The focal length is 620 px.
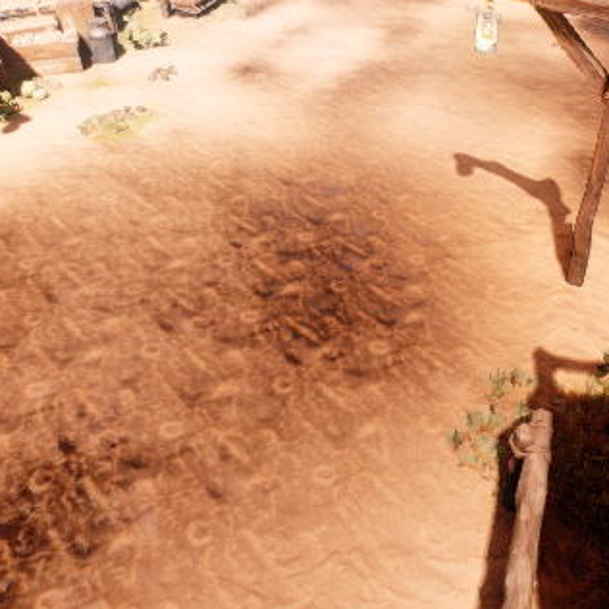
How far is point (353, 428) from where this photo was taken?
5588 mm

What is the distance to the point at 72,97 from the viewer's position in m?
10.9

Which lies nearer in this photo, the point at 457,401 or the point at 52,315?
the point at 457,401

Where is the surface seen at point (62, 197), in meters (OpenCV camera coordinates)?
(-3.10, -1.48, 8.62)

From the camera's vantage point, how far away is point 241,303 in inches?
269

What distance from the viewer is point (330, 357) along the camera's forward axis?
6.18 meters

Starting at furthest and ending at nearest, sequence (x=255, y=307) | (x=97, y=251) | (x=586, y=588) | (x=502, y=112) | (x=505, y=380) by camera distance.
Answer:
(x=502, y=112), (x=97, y=251), (x=255, y=307), (x=505, y=380), (x=586, y=588)

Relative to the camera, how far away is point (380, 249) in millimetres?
7273

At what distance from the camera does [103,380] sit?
629cm

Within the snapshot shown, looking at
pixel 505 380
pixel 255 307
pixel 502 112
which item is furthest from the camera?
pixel 502 112

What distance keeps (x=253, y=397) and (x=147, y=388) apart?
99 centimetres

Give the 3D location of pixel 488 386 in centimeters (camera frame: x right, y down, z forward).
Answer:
(170, 73, 561)

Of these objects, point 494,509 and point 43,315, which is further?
point 43,315

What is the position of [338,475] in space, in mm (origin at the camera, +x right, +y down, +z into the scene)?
(323, 1329, 5304)

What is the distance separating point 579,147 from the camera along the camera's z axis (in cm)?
857

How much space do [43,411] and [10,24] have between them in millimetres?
9020

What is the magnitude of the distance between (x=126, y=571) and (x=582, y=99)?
30.6 ft

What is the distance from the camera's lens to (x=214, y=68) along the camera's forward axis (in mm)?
11504

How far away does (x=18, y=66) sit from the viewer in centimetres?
1141

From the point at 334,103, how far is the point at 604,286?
567cm

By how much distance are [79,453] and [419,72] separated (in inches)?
335

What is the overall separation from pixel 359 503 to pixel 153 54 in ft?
33.2
